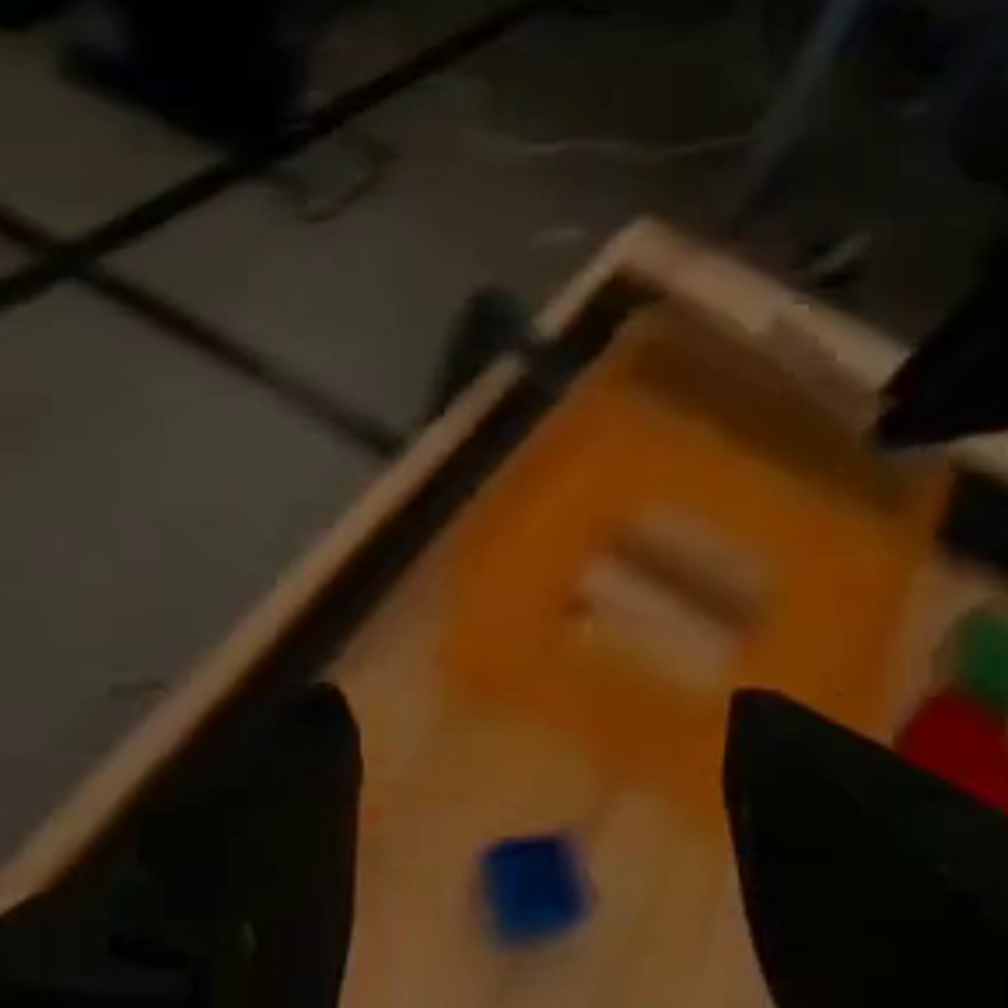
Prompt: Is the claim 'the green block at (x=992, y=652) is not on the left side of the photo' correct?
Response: Yes.

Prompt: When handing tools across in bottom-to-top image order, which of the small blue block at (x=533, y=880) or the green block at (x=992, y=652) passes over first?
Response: The small blue block.

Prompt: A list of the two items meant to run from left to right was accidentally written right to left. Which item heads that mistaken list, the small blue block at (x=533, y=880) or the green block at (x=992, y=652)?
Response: The green block.

